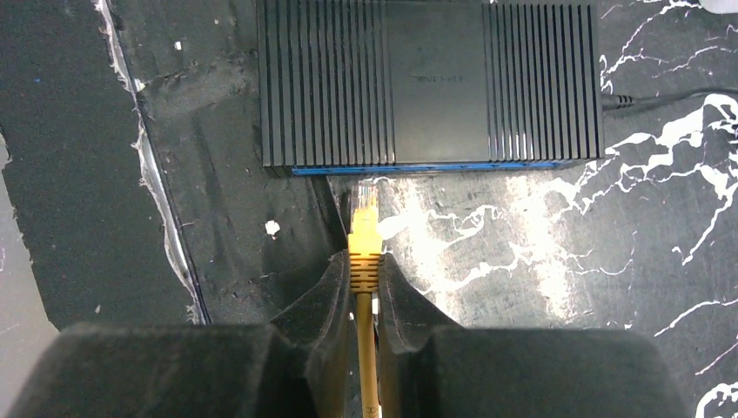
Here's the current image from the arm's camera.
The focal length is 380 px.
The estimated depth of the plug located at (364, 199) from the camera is 0.149 m.
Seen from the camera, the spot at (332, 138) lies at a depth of 0.147 m.
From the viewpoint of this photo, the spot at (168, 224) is 0.158 m away.
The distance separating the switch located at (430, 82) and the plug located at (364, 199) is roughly 0.053 m.
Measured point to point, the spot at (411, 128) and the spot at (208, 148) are 0.088 m apart.
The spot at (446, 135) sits 0.149 m from the camera.
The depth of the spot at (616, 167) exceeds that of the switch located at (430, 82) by 0.037 m.
